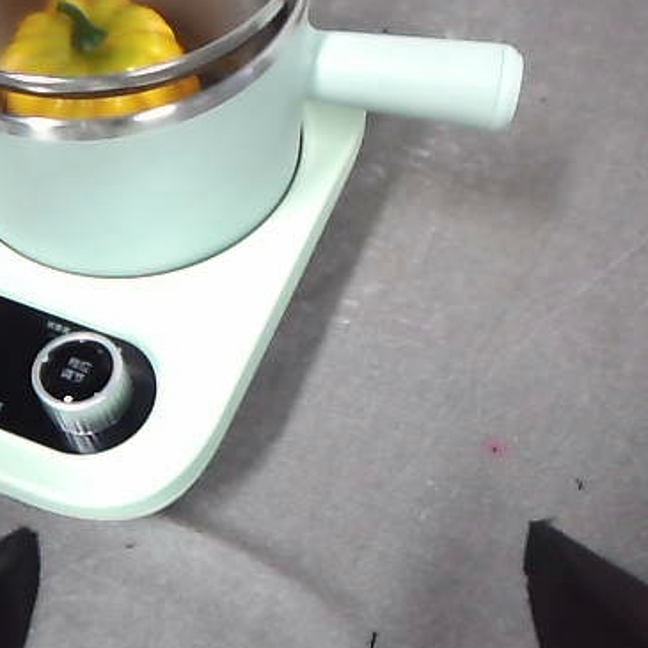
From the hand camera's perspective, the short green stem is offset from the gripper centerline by 3 inches up.
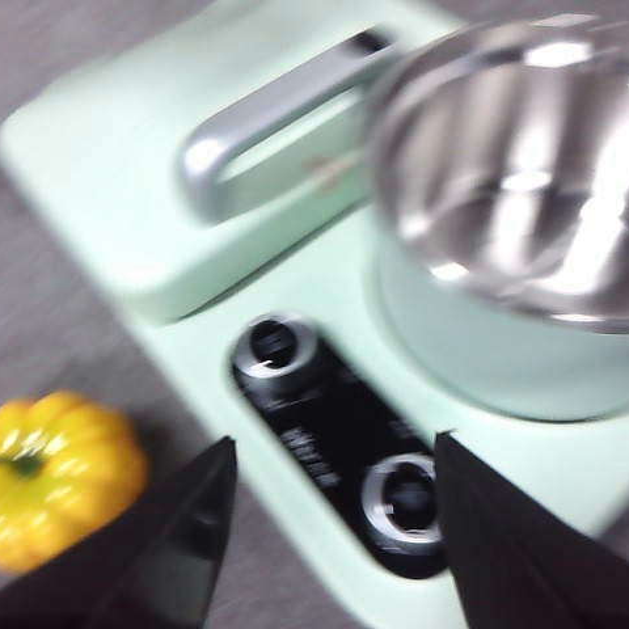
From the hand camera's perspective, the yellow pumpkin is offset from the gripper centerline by 3 inches down.
